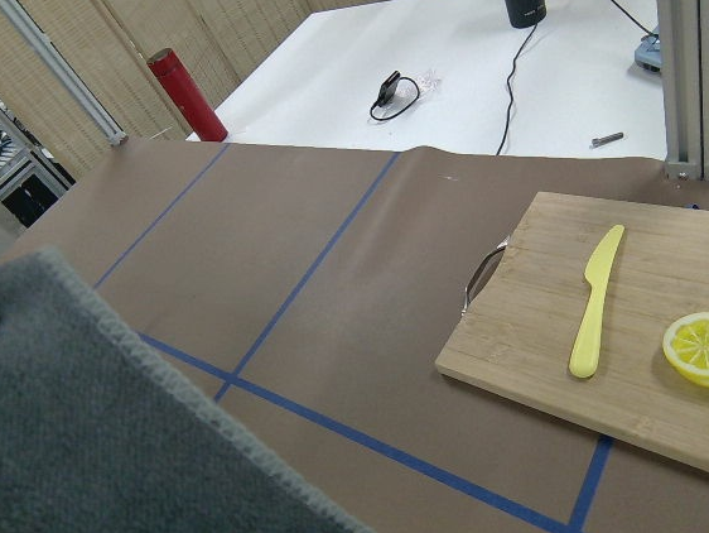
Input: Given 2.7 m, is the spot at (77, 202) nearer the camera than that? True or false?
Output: true
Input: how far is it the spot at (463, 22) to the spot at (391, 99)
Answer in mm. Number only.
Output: 273
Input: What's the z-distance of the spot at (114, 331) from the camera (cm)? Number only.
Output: 14
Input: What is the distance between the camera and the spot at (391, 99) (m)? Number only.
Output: 1.17
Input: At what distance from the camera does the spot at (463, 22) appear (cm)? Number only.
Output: 127
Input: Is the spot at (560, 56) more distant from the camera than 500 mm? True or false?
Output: true
